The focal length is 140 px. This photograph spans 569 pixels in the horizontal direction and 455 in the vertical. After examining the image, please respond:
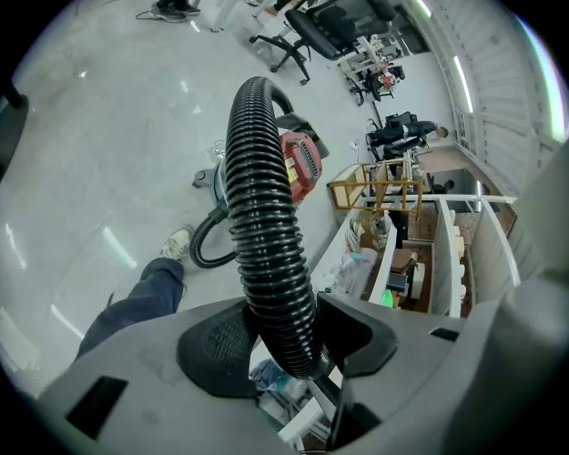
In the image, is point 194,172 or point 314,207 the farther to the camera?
point 314,207

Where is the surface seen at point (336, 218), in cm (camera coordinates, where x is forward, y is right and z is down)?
(141.3, 55.3, -9.3)

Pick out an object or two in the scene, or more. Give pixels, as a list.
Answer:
- vacuum hose (264,206)

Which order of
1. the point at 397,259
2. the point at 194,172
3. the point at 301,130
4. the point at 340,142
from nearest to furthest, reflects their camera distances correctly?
the point at 301,130 < the point at 194,172 < the point at 397,259 < the point at 340,142

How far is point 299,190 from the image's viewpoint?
404mm

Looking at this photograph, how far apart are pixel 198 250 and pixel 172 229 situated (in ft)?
0.770

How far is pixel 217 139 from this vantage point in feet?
1.982

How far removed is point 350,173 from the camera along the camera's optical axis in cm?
127.0

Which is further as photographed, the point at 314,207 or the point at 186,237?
the point at 314,207

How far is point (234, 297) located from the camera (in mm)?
702

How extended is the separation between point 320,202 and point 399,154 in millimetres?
2243

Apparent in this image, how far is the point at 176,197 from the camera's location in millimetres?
510

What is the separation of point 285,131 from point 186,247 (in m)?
0.584

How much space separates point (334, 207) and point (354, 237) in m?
0.378

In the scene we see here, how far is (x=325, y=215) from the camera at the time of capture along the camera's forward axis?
4.165 feet

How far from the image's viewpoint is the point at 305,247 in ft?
3.581

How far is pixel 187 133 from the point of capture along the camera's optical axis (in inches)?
19.89

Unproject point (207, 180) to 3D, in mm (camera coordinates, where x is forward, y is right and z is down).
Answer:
(513, -321, -195)
